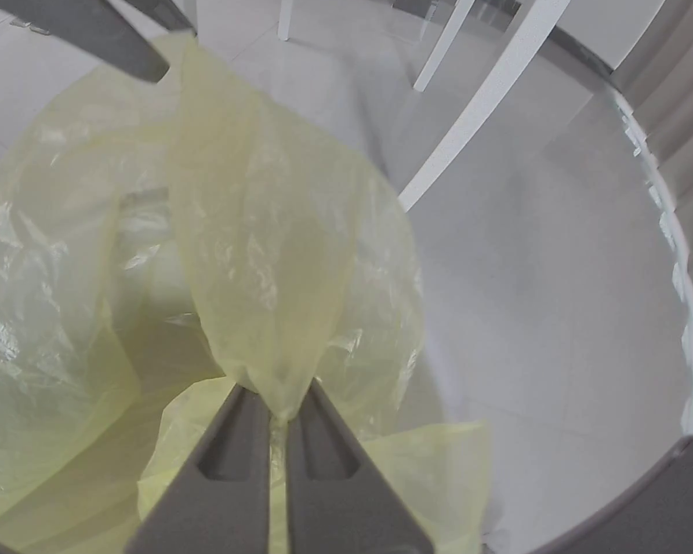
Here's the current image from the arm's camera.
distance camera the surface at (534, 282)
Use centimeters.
51 centimeters.
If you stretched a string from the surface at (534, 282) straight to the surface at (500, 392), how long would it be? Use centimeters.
20 centimeters.
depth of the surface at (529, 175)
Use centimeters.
61 centimeters.
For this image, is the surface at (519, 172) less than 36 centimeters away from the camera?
No.
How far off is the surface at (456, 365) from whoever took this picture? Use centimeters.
41 centimeters.
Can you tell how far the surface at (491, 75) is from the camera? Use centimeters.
22 centimeters.
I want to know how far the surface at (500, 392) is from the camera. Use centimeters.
42 centimeters.
